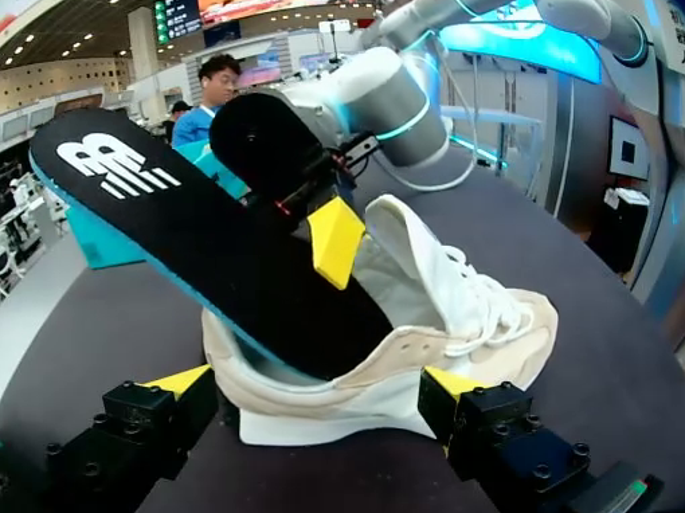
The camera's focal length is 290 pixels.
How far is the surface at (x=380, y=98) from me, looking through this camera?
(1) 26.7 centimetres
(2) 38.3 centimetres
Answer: (1)
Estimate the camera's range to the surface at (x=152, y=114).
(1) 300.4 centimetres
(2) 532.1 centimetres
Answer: (2)
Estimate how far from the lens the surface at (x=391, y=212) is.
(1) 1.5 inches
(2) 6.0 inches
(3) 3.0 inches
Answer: (2)
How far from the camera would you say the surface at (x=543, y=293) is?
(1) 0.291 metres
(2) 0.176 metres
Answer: (1)
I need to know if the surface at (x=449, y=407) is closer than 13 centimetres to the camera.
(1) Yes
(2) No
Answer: (1)
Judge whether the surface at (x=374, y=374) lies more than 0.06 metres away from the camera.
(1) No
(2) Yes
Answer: (2)
